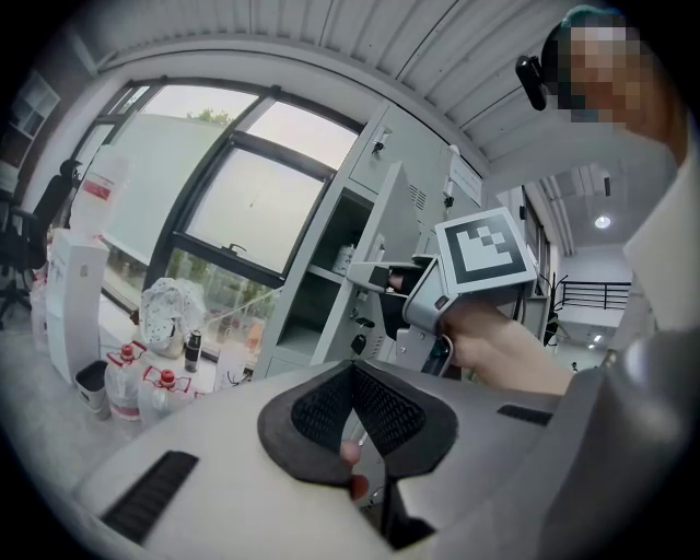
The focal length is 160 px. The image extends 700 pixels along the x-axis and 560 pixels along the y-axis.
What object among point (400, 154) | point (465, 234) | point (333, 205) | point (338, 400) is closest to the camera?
point (338, 400)

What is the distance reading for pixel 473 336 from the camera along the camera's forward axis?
11.2cm

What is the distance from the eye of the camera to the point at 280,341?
36.8 centimetres

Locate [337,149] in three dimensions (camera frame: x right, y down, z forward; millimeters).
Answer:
(-129, -1068, 1149)

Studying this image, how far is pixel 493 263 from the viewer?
93 mm

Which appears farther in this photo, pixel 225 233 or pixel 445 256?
pixel 225 233

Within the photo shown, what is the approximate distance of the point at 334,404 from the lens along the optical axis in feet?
0.266

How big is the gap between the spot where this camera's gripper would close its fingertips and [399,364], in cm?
5.4

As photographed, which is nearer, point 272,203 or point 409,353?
point 409,353

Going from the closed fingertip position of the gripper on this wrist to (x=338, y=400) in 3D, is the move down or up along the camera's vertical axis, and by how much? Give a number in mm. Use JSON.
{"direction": "down", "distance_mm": 20}

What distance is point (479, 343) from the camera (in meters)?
0.107

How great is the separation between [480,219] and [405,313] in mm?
98

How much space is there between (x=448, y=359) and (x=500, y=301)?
0.064m

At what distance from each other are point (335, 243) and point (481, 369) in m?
0.522

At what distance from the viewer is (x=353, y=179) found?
39.6 cm

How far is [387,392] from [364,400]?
0.028m

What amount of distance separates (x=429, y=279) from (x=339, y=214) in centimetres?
45.7

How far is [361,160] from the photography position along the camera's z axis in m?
0.402

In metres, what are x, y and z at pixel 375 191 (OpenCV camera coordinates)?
(0.061, -0.236, 0.416)

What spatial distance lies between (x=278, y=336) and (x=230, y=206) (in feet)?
3.407

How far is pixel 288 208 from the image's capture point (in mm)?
1011

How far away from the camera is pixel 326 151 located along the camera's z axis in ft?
3.667

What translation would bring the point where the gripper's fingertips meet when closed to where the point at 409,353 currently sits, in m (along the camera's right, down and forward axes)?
(0.043, 0.014, 0.026)

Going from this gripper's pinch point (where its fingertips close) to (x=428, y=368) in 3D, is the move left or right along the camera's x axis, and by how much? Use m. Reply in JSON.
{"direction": "right", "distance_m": 0.056}

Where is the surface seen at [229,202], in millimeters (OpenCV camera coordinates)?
(-819, -503, 884)

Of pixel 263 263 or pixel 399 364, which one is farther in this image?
pixel 263 263

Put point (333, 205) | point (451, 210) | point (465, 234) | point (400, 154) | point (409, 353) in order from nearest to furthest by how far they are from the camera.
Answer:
point (465, 234), point (409, 353), point (333, 205), point (400, 154), point (451, 210)
